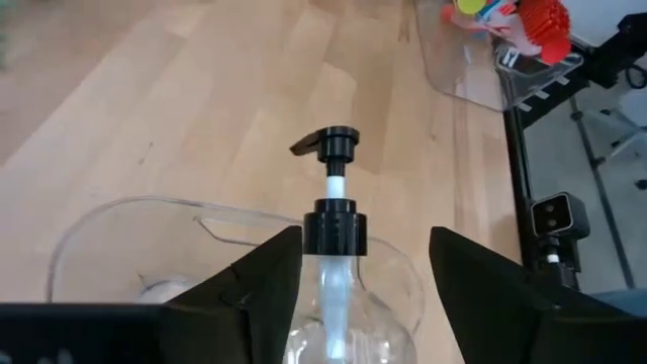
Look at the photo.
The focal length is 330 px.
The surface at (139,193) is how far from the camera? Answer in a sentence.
It's about 256 millimeters away.
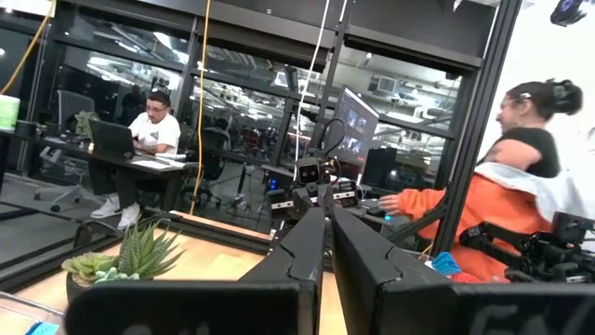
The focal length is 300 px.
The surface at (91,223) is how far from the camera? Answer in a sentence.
It's about 616 millimeters away.
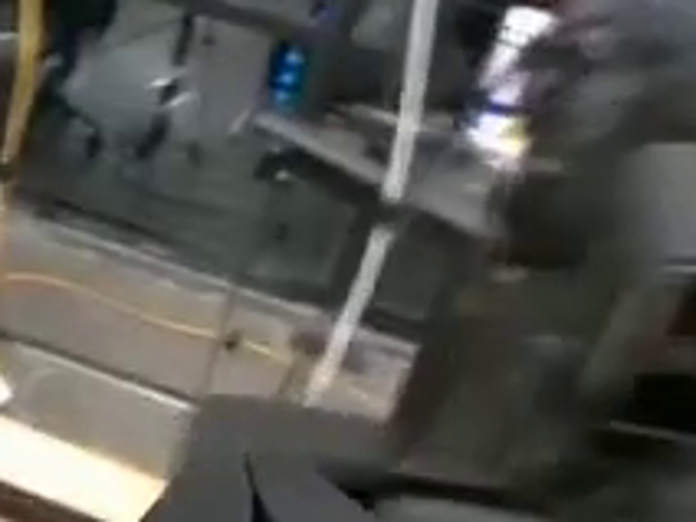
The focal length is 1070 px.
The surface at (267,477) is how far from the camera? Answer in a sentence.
It's about 95 millimeters away.
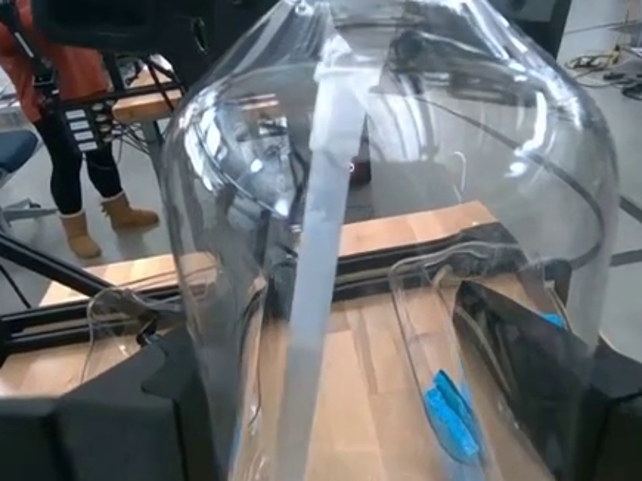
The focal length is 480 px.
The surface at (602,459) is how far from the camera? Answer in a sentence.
It's about 62 millimeters away.
